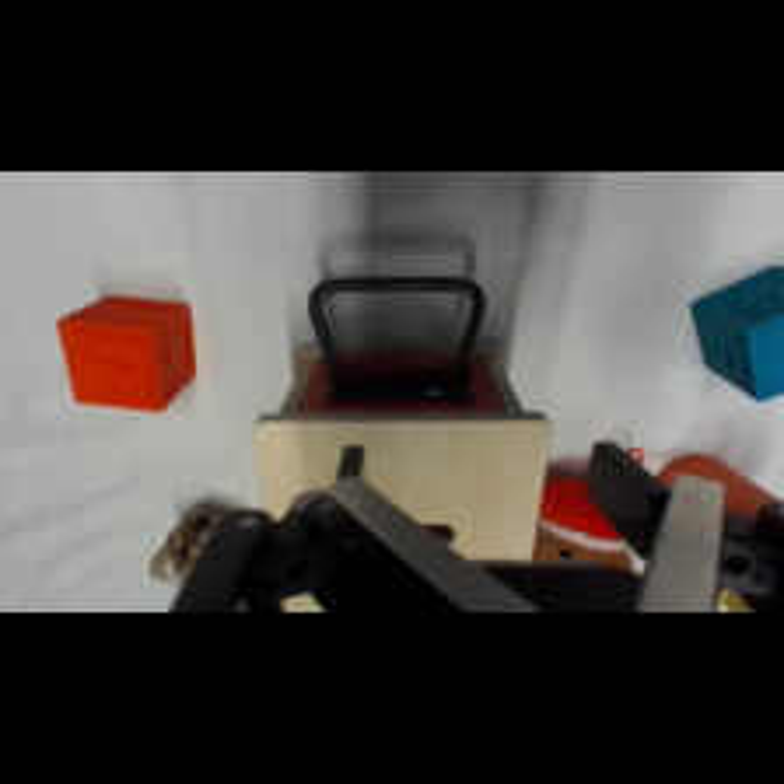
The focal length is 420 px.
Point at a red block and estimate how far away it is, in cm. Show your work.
Position in the image: (127, 351)
Edges: (126, 299), (126, 407)
Apparent size = 407 - 299 = 108 px
Physical size: about 7.3 cm
Depth = focal length * physical size / apparent size = 420 * 7.3 / 108 = 28.4 cm
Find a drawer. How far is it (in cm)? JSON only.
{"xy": [400, 376], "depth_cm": 25.9}
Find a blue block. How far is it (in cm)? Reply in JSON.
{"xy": [750, 330], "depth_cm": 25.6}
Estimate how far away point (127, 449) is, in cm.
35.4
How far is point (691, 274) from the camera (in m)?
0.292
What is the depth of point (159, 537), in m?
0.399
